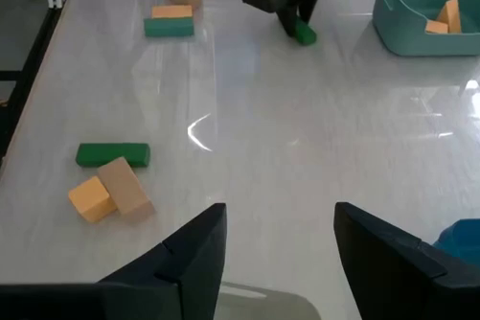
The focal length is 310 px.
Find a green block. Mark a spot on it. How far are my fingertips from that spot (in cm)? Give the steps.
Where the fingertips would meet: pixel (288, 218), depth ≈ 10.9 cm
Green block: pixel (95, 153), depth ≈ 33.6 cm
Forward = object depth − fingertip depth = 33.6 − 10.9 = 22.7 cm
Right of the fingertips ≈ -18.7 cm
Down from the fingertips ≈ -3.2 cm
Total distance = √(forward² + right² + down²) = √(22.7² + (-18.7)² + (-3.2)²) = 29.6 cm
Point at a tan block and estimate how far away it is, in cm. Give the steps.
Position in the image: (89, 195)
Opposite edges: (81, 184), (102, 216)
Size in the image = √((102 − 81)² + (216 − 184)²) = 38 px
Actual size ≈ 3.7 cm
Distance = focal length × actual size ÷ size in the image = 310 × 3.7 ÷ 38 = 30.2 cm
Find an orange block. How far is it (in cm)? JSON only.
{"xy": [448, 16], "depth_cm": 48.9}
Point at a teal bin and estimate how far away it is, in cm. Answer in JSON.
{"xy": [401, 11], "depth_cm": 42.3}
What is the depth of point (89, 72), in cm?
41.7
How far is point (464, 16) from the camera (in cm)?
53.0
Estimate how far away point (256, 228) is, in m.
0.321
